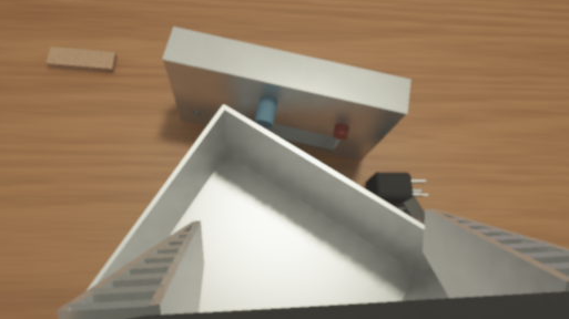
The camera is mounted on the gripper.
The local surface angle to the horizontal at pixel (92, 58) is 0°.
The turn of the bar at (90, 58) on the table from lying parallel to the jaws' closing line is 6°.
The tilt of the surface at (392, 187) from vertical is 89°.
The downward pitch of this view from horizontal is 71°.
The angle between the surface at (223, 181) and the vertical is 90°.
